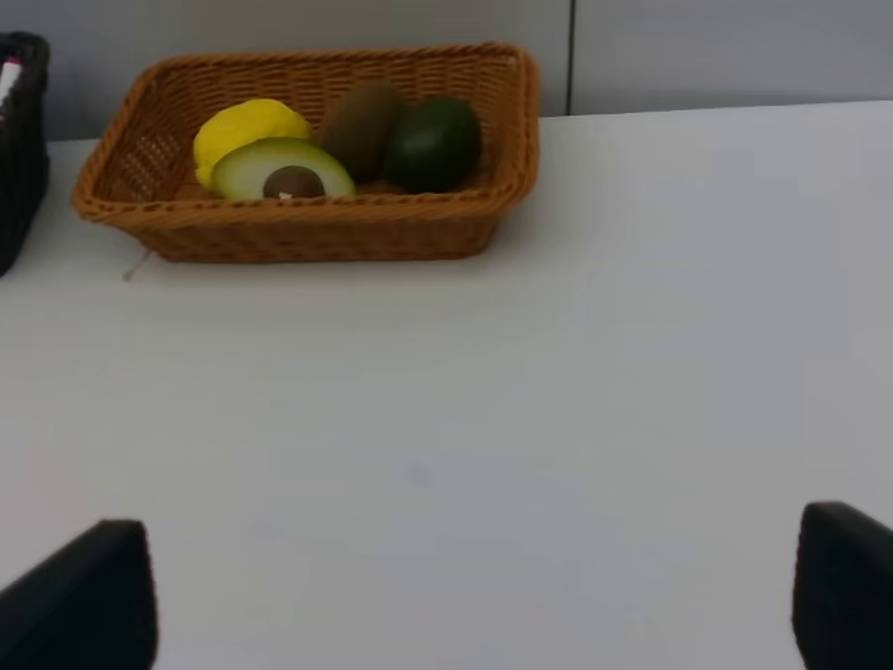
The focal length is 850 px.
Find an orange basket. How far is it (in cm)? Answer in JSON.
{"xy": [307, 231], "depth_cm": 52.6}
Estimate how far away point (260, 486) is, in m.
0.452
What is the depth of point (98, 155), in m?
0.552
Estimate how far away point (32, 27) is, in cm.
66.4
